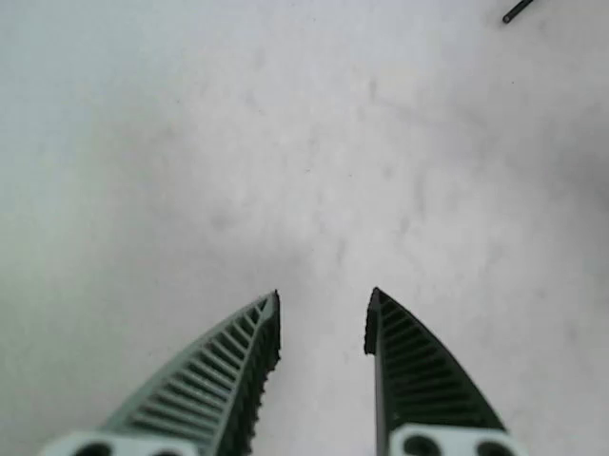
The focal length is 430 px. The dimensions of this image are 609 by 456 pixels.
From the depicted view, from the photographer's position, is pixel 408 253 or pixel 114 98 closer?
pixel 408 253

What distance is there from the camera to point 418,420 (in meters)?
0.081

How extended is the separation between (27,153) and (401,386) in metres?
0.169

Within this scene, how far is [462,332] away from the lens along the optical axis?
14.6cm

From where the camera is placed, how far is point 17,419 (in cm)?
16.4

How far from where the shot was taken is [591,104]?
147mm

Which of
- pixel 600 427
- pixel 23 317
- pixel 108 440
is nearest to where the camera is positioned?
pixel 108 440

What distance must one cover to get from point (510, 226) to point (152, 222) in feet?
0.423

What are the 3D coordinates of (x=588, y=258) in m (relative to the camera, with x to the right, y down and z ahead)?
(0.097, 0.012, 0.143)

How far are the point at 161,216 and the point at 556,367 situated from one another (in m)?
0.147

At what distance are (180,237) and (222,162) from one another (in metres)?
0.032

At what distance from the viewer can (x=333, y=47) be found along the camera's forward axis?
16.2 cm

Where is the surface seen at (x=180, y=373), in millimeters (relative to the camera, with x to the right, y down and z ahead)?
(-24, 32, 91)

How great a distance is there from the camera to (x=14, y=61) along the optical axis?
182 millimetres

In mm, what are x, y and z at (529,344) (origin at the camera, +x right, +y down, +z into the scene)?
(77, 40, 143)

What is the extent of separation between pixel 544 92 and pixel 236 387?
139 millimetres

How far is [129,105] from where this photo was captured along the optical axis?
172 millimetres

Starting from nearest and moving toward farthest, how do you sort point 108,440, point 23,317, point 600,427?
point 108,440, point 600,427, point 23,317

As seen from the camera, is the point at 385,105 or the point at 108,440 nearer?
the point at 108,440

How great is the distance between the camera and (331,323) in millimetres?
153

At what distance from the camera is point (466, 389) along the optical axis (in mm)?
87

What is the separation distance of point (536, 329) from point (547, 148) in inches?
2.39
